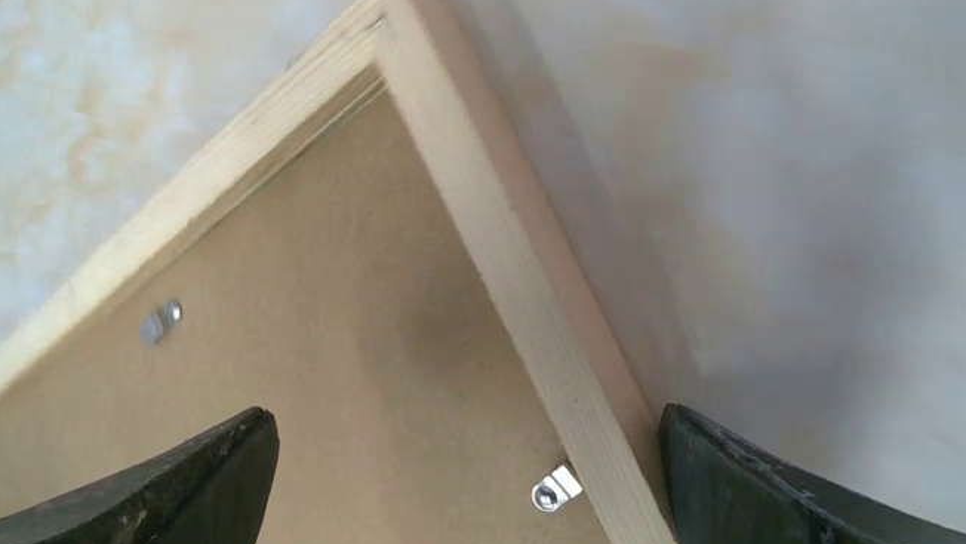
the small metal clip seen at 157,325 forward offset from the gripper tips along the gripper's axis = 6.8 cm
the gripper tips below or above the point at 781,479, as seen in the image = Above
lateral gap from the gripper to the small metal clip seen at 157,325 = Left by 11.2 cm
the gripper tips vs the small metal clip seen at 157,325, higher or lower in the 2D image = Lower
